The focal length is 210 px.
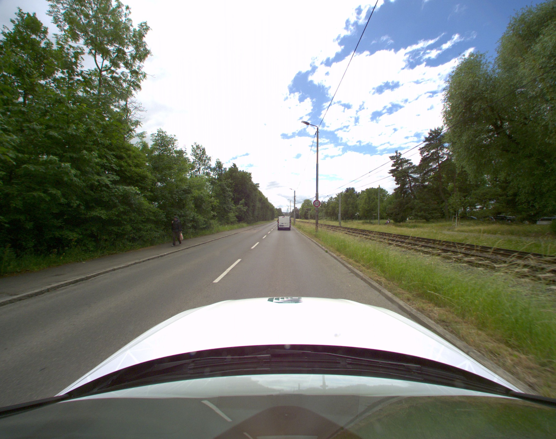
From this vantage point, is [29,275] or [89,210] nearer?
[29,275]

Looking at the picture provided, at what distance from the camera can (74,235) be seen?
7.26 m

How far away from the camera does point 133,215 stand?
30.5 feet

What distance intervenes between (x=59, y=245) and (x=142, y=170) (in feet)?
17.9

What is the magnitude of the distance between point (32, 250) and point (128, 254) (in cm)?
270

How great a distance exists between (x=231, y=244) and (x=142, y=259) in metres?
5.48

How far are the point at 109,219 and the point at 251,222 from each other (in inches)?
1607

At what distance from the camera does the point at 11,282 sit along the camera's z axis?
494cm

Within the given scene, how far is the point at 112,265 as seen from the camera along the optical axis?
272 inches

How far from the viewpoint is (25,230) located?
21.0 feet

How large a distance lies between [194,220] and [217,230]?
5.49m

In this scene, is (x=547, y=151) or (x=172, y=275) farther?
(x=547, y=151)

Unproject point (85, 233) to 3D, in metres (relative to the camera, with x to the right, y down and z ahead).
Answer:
(-7.39, 0.58, 7.81)

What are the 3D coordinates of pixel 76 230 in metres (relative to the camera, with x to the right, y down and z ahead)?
(-7.60, 0.44, 7.71)

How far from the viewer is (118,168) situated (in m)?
8.99

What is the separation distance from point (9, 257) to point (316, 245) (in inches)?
448

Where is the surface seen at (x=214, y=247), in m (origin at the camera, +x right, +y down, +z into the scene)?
(-3.72, 1.62, 11.57)

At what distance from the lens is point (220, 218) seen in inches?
1230

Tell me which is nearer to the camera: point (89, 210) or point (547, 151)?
point (89, 210)

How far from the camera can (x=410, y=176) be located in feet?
128

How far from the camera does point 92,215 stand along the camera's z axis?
781 centimetres

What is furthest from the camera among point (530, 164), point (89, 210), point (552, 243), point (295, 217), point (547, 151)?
point (295, 217)

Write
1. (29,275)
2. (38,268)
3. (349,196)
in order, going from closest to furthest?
(29,275) → (38,268) → (349,196)
